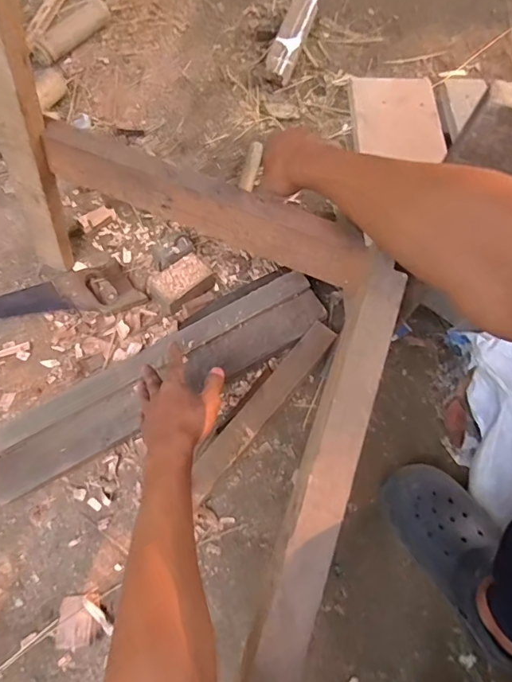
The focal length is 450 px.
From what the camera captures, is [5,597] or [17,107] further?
[5,597]

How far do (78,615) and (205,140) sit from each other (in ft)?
2.766

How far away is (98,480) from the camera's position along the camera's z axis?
65.5 cm

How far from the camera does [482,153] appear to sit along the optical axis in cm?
39.5

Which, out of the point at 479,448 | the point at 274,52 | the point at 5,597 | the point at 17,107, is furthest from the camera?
the point at 274,52

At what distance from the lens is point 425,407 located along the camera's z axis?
2.452 feet

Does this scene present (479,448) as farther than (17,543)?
Yes

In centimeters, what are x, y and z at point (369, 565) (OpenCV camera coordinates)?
(15.9, 32.0, 65.1)

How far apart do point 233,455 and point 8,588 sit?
36.7 cm

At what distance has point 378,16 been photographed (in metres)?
1.097

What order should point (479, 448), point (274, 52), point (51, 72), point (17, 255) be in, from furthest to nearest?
point (274, 52) → point (51, 72) → point (17, 255) → point (479, 448)

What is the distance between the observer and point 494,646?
22.92 inches

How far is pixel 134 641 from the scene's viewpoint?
0.282m

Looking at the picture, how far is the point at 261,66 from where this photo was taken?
1.000 metres

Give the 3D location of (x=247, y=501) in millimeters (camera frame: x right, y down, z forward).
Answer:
(-14, 239, 667)

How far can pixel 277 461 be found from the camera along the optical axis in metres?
0.689

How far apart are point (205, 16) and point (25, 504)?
3.543 feet

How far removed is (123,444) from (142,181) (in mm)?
383

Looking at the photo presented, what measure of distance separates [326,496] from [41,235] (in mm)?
599

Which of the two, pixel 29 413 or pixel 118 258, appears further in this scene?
pixel 118 258

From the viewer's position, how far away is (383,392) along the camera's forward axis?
2.449ft

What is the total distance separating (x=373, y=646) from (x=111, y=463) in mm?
443

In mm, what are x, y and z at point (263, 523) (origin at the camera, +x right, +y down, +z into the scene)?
(9, 267, 659)
